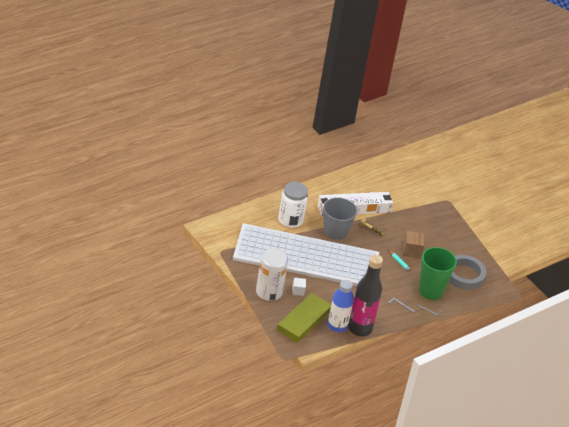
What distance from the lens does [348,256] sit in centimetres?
378.5

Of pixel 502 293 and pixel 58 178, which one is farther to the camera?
pixel 58 178

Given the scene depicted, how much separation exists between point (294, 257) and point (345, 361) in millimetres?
895

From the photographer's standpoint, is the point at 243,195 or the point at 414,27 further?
the point at 414,27

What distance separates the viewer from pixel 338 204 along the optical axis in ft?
12.662

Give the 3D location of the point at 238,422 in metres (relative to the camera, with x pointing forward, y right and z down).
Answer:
(4.337, -0.133, 0.605)

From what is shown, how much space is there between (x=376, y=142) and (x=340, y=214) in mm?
1541

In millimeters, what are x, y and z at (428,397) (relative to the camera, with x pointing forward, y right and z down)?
(3187, 306, 392)

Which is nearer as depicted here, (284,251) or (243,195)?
(284,251)

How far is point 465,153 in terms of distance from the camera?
4184 millimetres

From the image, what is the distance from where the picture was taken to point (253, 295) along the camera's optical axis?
366.1 centimetres

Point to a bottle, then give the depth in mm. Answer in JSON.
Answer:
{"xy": [366, 299], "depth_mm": 3521}

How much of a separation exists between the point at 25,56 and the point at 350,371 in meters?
1.836

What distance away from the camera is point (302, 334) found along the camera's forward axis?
355.8 cm

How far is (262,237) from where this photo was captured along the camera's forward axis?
149.38 inches

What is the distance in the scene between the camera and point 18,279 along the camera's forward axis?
4.650 meters

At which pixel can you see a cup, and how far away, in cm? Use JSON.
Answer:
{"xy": [338, 217], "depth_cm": 388.1}

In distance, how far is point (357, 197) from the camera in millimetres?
3927

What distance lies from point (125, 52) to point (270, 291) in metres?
2.192
